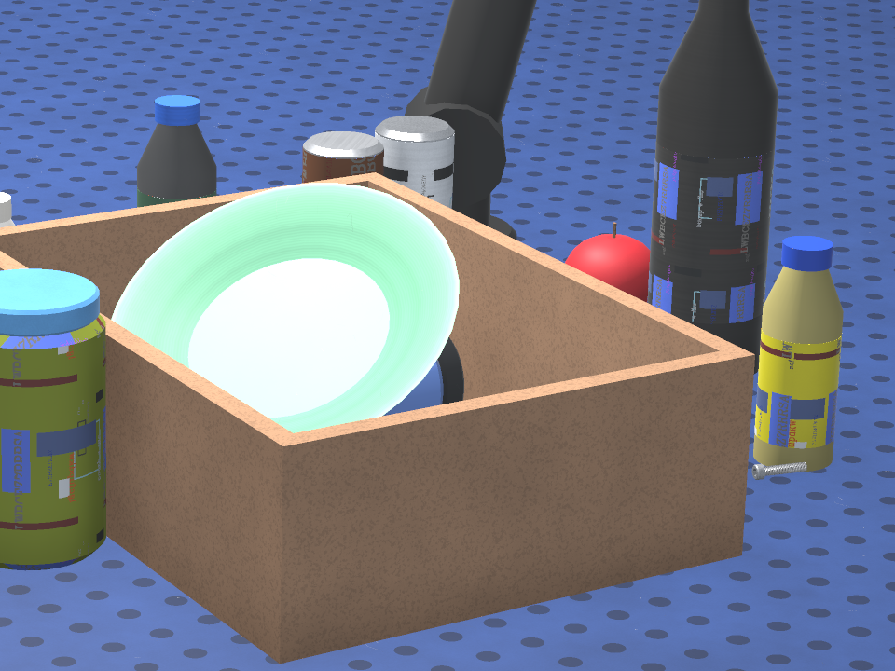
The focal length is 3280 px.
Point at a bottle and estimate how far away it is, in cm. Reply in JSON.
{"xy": [799, 359], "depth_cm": 195.0}
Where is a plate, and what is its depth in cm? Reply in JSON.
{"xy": [302, 301], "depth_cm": 194.9}
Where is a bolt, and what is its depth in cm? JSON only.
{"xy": [777, 470], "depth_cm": 196.0}
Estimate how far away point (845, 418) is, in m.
2.063
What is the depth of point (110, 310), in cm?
202.9
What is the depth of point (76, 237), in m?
2.001
